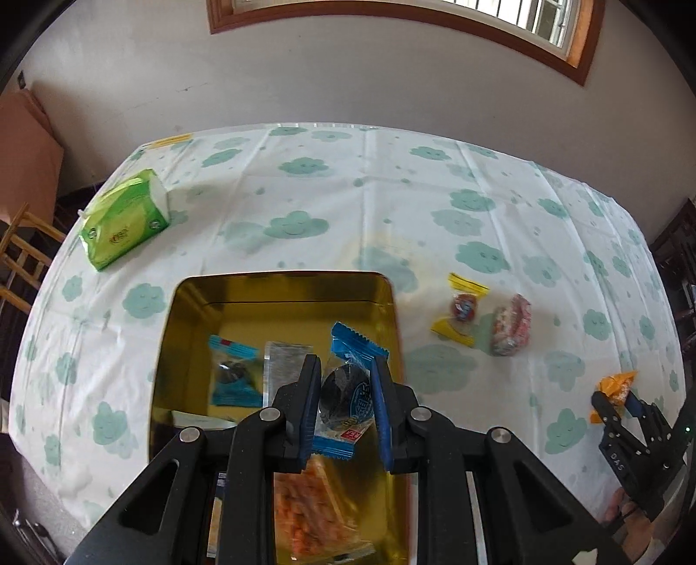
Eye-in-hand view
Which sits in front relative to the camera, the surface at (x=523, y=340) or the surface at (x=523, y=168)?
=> Going with the surface at (x=523, y=340).
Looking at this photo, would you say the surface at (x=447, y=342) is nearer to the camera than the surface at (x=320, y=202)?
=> Yes.
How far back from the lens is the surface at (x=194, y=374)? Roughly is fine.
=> Depth: 201 mm.
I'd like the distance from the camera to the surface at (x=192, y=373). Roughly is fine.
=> 201 mm from the camera.
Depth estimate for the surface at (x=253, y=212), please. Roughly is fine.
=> It's 297 mm away.
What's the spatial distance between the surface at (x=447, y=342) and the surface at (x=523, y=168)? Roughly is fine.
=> The distance is about 404 mm.
